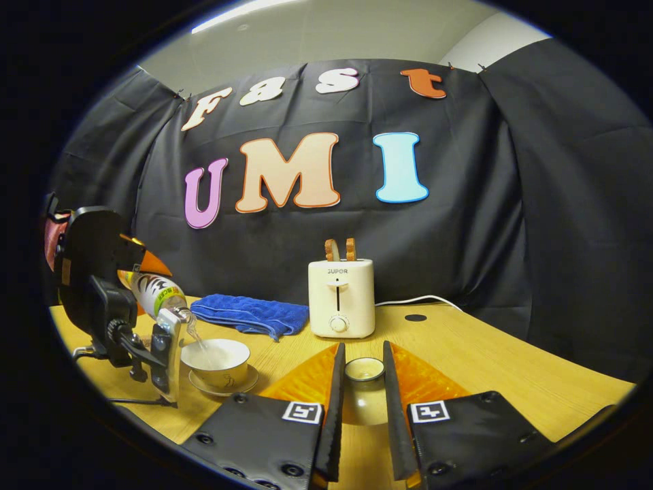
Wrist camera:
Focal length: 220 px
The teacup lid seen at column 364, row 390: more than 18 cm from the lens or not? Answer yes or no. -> No.
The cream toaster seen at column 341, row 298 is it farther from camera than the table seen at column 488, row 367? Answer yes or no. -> Yes.
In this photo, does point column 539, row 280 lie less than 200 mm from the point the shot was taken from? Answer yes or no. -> No.
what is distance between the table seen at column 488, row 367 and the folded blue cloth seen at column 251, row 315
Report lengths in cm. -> Somewhere around 48.5 cm.
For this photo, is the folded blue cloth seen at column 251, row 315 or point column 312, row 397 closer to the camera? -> Point column 312, row 397 sits closer.
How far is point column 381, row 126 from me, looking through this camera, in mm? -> Roughly 698 mm.
